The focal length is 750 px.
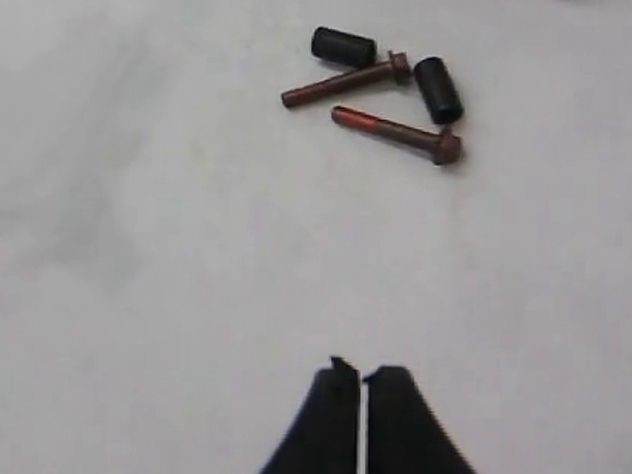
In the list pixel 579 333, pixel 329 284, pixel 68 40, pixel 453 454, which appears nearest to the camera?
pixel 453 454

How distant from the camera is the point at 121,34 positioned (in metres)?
0.468

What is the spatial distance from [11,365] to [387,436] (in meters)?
0.348

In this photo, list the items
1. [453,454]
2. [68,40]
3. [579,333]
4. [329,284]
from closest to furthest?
[453,454], [579,333], [329,284], [68,40]

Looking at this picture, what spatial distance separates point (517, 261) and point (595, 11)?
0.154 meters

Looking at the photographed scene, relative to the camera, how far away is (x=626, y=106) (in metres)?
0.373

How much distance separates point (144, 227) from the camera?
0.410m

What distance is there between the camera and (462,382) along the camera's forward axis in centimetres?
33.9

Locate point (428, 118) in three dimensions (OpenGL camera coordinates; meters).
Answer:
(0.061, 0.064, -0.397)

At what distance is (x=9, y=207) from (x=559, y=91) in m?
0.311

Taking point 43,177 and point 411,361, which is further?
point 43,177

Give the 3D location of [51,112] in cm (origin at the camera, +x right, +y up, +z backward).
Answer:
(-15.8, 7.5, -45.6)

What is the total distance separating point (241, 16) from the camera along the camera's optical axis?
0.453 meters

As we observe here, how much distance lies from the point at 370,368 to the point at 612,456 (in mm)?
110

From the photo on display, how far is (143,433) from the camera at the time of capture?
1.206ft

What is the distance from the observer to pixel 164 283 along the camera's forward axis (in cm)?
39.5

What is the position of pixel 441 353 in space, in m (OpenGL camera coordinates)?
(0.058, -0.054, -0.347)

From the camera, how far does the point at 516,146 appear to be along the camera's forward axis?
0.378 metres

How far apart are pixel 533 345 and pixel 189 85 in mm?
244

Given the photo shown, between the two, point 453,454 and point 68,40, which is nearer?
point 453,454

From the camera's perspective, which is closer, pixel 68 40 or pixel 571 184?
pixel 571 184

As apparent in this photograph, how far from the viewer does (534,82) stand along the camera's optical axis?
0.390 meters

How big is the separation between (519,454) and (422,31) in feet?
0.765
